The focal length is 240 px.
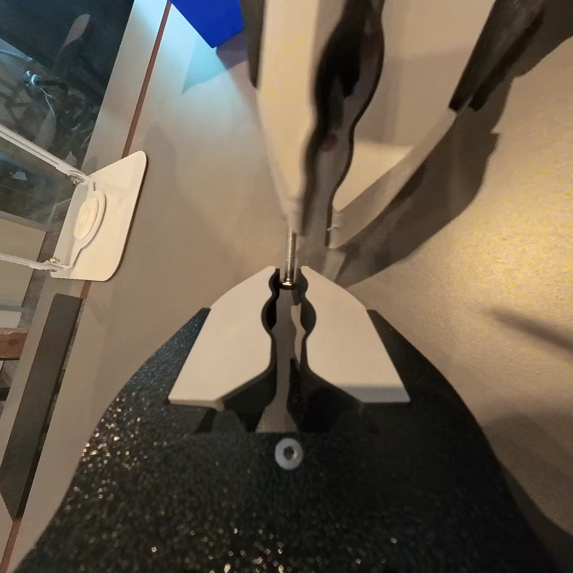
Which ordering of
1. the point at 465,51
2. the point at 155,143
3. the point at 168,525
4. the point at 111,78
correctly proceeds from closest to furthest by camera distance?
the point at 168,525
the point at 465,51
the point at 155,143
the point at 111,78

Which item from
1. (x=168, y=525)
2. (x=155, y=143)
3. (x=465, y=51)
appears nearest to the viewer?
(x=168, y=525)

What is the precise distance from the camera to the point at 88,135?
7.856 feet

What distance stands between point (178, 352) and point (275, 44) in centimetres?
10.6

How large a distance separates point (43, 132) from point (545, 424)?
351.3 cm

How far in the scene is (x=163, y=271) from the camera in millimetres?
228

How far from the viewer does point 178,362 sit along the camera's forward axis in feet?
0.241

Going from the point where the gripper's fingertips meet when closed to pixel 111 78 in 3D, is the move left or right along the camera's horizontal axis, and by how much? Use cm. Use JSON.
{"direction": "left", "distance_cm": 32.8}

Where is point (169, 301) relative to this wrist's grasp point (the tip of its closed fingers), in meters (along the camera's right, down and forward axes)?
(-0.103, 0.022, 0.068)

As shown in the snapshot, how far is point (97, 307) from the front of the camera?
28.1 cm

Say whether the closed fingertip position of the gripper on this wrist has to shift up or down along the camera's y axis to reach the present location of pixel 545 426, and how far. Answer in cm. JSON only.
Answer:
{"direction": "down", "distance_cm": 5.8}

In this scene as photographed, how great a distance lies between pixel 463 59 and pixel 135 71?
1.728 feet

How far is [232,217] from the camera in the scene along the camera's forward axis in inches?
7.65

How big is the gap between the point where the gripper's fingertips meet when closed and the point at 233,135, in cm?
15.5

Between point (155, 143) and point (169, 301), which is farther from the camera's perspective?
point (155, 143)

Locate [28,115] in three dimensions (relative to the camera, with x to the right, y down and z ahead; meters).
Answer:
(-2.491, -1.652, 2.324)

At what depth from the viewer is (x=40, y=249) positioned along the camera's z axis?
9.135 ft

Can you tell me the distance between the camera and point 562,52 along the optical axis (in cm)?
10.5

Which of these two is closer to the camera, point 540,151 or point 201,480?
point 201,480

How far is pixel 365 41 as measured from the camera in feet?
0.339

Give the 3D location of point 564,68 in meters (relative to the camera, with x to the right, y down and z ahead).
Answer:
(0.119, -0.094, 0.103)

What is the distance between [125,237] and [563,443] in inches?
14.01

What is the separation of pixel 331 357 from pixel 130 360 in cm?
22.2

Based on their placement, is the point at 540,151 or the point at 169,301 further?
the point at 169,301

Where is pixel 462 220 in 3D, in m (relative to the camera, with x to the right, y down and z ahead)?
(0.081, -0.031, 0.111)

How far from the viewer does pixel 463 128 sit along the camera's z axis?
11.9 cm

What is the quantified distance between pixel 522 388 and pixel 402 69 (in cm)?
11.5
